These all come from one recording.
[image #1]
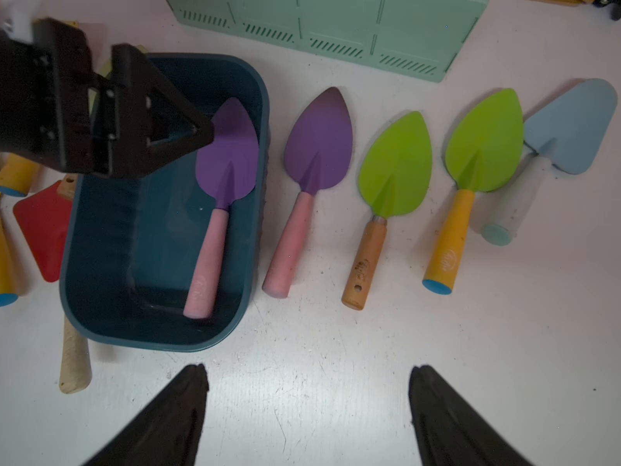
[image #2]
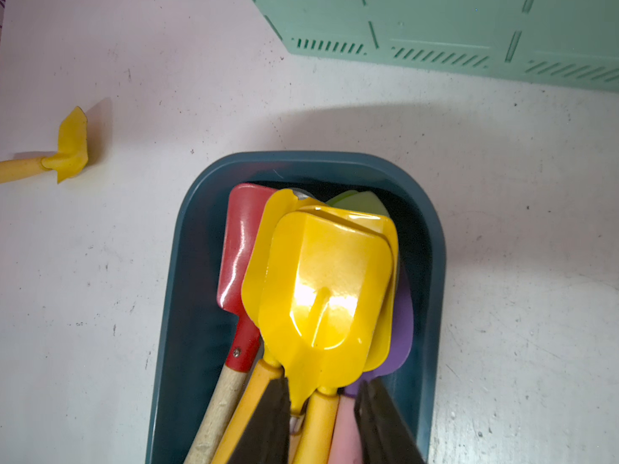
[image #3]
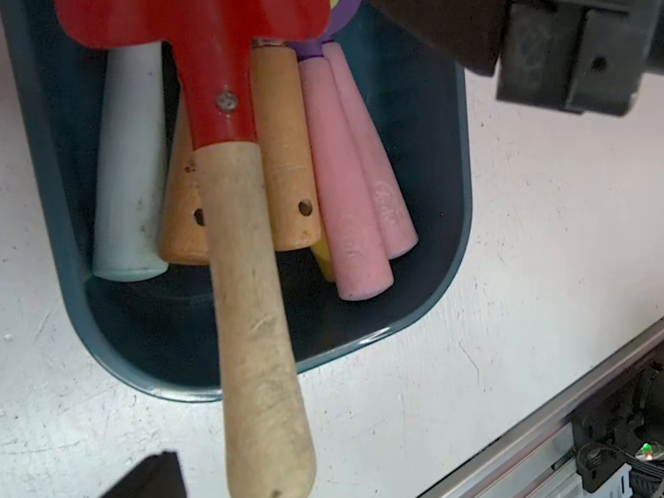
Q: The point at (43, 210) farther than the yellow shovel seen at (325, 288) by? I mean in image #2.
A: Estimated 232 mm.
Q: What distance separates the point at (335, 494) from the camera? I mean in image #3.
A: It's about 308 mm away.
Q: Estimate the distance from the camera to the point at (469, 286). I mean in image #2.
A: It's 173 mm away.
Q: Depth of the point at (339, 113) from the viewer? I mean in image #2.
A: 220 mm or so.
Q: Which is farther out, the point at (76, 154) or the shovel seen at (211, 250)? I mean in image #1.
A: the shovel seen at (211, 250)
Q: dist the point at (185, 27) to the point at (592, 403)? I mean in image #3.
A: Around 399 mm.
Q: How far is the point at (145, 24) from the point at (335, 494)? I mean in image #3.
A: I'd say 253 mm.
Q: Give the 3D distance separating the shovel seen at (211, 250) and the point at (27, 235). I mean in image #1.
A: Approximately 221 mm.
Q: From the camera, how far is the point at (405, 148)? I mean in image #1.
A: 280 mm or so.
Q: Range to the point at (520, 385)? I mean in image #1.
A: That's 253 mm.
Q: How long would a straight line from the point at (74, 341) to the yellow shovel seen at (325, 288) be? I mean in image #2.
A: About 343 mm apart.
